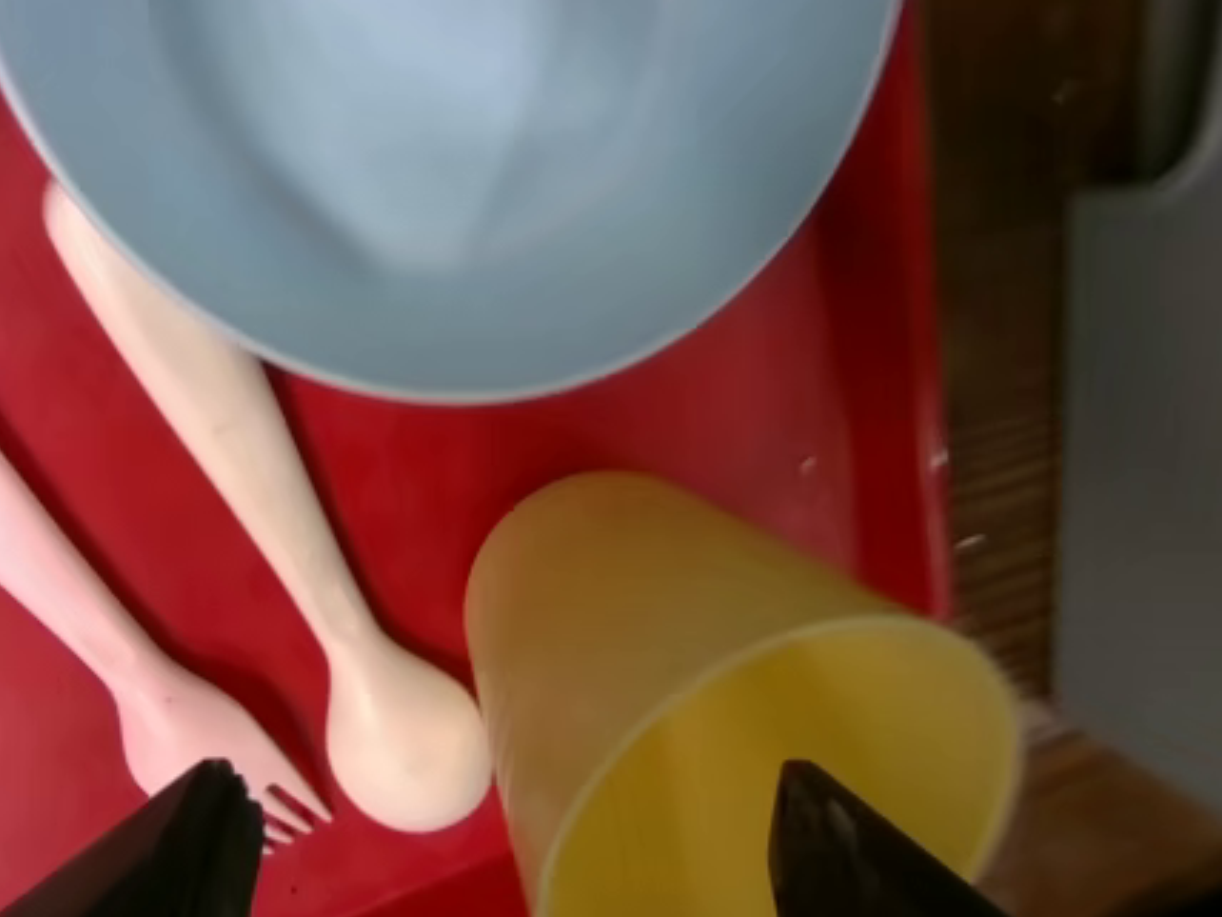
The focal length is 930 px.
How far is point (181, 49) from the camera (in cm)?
14.2
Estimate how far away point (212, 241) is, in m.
0.134
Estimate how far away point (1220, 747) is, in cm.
22.7
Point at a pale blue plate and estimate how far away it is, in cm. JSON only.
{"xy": [461, 167], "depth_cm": 16.5}
